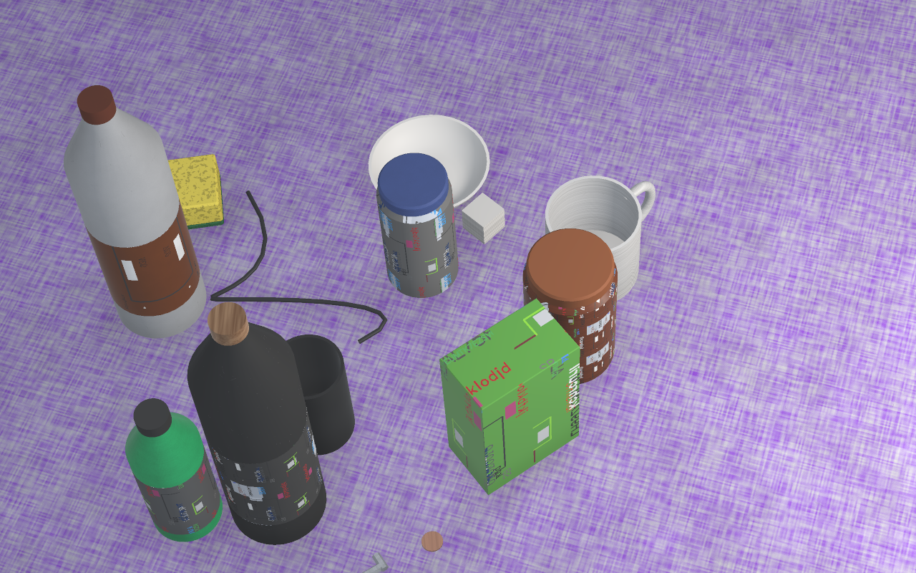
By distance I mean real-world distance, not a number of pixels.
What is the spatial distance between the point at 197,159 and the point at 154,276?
0.642ft

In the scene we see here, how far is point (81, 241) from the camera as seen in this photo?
6.124 feet

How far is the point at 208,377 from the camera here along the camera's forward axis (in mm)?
1469

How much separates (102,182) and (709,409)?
1.933ft

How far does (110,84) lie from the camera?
197.7 cm

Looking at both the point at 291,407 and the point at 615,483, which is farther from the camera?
the point at 615,483

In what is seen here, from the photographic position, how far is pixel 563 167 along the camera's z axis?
188.8 centimetres

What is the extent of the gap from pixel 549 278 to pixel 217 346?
1.093 feet

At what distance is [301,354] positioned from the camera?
5.552 feet

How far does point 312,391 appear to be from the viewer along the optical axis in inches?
68.84

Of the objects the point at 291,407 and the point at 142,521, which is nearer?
the point at 291,407

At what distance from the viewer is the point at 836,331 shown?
1.766 m

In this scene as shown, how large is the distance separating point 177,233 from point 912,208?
719 millimetres

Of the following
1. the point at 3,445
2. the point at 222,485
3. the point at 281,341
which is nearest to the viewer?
the point at 281,341

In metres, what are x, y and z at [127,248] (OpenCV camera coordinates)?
(-0.297, -0.034, 1.670)

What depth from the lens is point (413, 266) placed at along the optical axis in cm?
175.8

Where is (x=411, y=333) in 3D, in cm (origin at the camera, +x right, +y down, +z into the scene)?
(-4.4, 4.5, 178.8)
